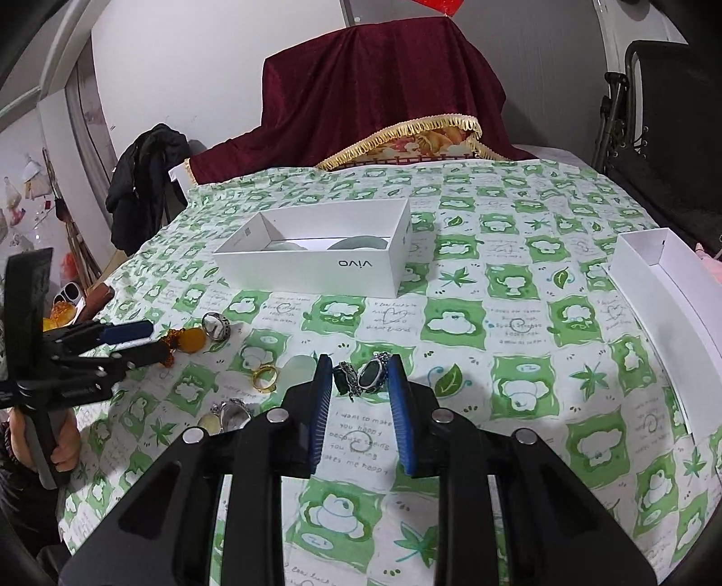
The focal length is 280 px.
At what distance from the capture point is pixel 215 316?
0.720ft

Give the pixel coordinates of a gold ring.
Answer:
(263,376)

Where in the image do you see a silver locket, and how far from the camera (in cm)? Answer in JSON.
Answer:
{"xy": [232, 412], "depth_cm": 15.5}

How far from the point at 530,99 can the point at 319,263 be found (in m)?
0.790

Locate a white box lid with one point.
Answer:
[667,288]

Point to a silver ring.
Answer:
[216, 326]

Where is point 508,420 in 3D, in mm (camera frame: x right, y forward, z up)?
(81, 123, -67)

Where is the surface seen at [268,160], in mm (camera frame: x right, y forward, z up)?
(-191, 517, 288)

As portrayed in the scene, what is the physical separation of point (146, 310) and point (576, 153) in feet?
3.456

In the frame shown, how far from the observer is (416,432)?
0.069 m

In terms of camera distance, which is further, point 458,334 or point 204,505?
point 458,334

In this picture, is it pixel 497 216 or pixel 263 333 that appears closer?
pixel 263 333

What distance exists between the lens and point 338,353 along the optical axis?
186 millimetres

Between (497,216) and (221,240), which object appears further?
(221,240)

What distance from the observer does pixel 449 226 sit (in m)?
0.277

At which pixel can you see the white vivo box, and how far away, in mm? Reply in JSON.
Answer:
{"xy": [317, 260], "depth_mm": 214}

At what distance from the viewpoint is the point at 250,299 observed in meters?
0.253

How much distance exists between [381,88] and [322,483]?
21.40 inches

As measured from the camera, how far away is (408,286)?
223mm

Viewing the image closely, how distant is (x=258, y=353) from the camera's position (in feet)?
0.654

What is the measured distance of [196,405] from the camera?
6.65 inches

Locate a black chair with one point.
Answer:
[667,135]

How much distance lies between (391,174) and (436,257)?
250 mm
